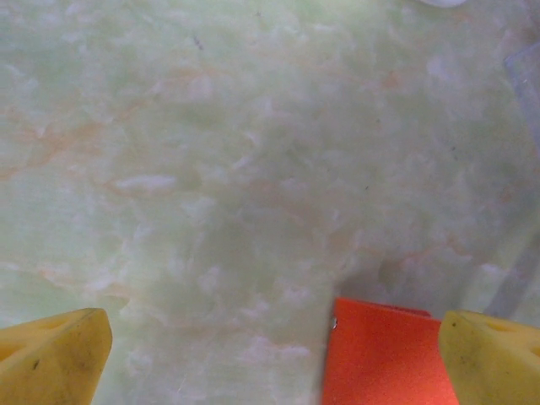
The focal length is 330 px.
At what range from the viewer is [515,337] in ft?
0.235

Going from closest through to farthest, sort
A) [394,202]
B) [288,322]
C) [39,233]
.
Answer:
[39,233]
[288,322]
[394,202]

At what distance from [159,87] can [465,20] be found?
241 millimetres

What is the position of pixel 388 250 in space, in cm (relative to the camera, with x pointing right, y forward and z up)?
(7.6, 21.3, -3.1)

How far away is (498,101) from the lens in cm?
25.7

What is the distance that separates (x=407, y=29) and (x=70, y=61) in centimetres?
22.4

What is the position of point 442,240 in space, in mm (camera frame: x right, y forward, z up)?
(118, 225, -26)

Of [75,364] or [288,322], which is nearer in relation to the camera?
[75,364]

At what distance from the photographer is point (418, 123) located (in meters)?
0.232

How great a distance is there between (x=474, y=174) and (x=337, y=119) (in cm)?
11.3

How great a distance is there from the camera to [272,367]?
0.600 ft

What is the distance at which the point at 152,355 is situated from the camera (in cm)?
16.7

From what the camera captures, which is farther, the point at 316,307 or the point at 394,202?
the point at 394,202

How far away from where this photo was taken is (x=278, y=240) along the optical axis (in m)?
0.193

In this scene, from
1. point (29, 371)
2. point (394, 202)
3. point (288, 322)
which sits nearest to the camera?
point (29, 371)

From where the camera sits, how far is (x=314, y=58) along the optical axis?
216mm

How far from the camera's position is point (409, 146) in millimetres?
228

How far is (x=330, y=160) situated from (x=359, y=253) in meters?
0.061

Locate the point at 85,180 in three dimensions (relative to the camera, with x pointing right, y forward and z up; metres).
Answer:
(-0.095, 0.170, 0.011)

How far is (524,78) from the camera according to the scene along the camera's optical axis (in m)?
0.267

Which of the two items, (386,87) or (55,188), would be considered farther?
(386,87)

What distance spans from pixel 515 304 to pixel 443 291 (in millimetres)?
64

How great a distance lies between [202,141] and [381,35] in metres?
0.151
